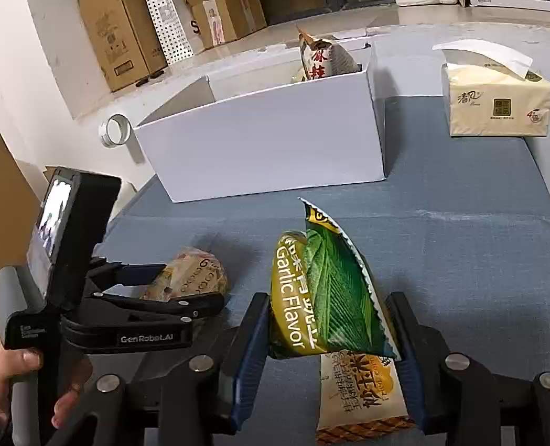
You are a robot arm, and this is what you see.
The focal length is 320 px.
What's the distance from my viewpoint to the tissue pack at (x=497, y=100)?
[A] 28.2 centimetres
[B] 13.8 centimetres
=> A
Could you estimate how much farther the tape roll at (x=115, y=132) is from the camera than the small beige snack packet at (x=364, y=396)?
[A] 36.3 centimetres
[B] 59.2 centimetres
=> B
Range to the red-lettered bag at (x=324, y=61)?
[A] 13.9 centimetres
[B] 85.7 centimetres
[C] 25.4 centimetres
[D] 46.7 centimetres
=> C
depth from camera for the green garlic-flavour packet at (x=327, y=291)
[A] 10.0 centimetres
[B] 7.0 centimetres
=> A
Say how far the tissue pack at (x=497, y=100) is from the spot at pixel (x=76, y=36).
[A] 241.2 centimetres
[B] 55.0 centimetres
[C] 115.2 centimetres
=> C
Is the spot at pixel (x=76, y=36) further back in the scene than the open white box at (x=269, y=140)?
[A] Yes
[B] No
=> A
